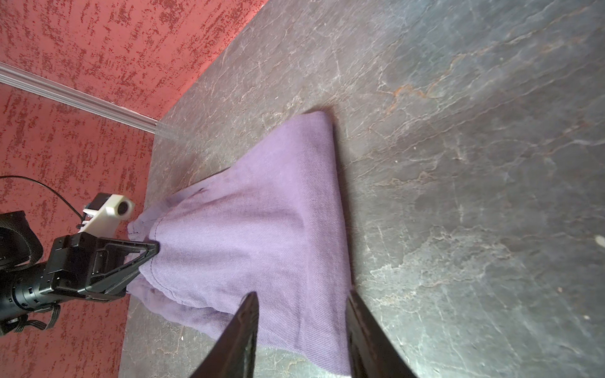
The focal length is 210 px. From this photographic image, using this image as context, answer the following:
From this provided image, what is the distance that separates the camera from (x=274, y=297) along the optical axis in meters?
0.226

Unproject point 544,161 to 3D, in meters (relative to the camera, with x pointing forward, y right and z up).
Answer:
(0.139, 0.161, 0.014)

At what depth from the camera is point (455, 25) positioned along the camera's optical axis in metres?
0.188

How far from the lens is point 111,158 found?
0.676 metres

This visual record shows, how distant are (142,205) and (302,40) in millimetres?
716

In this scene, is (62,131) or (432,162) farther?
(62,131)

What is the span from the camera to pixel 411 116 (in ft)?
0.651

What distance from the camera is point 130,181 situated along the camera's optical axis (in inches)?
27.70

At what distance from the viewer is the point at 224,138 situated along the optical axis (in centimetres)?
41.7

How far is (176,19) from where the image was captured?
1.488 feet

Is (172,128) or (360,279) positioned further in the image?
(172,128)

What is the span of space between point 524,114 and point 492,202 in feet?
0.202

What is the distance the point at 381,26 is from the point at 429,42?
6.2cm

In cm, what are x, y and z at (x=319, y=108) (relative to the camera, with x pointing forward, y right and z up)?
(27.3, 2.7, 9.1)

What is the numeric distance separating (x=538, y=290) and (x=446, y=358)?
7.2 cm

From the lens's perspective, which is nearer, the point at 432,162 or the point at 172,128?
the point at 432,162

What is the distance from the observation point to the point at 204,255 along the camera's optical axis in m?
0.299
